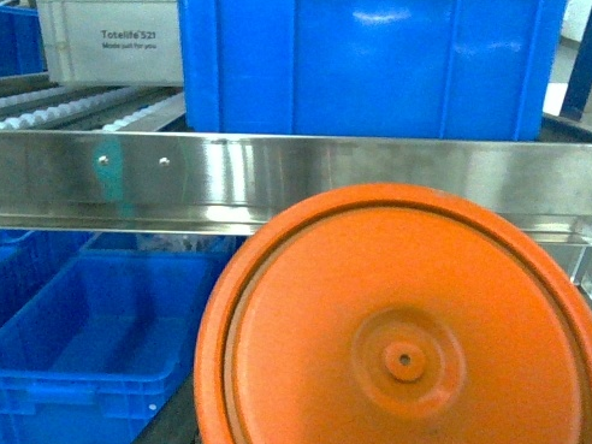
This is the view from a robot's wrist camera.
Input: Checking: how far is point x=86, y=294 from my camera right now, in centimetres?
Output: 110.6
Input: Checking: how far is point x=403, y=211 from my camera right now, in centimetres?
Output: 6.9
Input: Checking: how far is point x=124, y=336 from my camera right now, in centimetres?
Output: 106.6
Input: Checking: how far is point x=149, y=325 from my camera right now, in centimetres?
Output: 110.7
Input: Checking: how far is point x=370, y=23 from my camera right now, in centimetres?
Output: 40.5
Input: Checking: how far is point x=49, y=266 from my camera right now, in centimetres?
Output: 129.1
